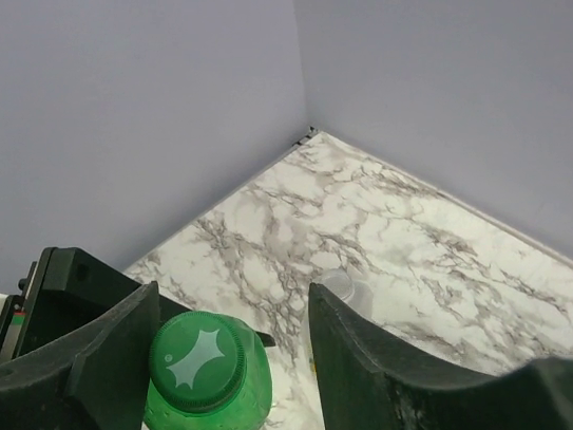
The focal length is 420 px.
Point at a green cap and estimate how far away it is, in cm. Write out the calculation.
Pixel: (198, 362)
Edges: (197, 312), (197, 412)
Size in the image = 412 − 312 = 100 px
Actual size ≈ 3.0 cm
Distance from the camera = focal length × actual size ÷ size in the image = 420 × 3.0 ÷ 100 = 12.6 cm
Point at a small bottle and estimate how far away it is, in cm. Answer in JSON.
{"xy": [346, 288], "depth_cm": 44.9}
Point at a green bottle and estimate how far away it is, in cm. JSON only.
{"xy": [210, 390], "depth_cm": 12.1}
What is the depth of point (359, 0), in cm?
66.9
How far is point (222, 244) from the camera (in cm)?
80.6
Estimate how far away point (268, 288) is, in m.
0.723
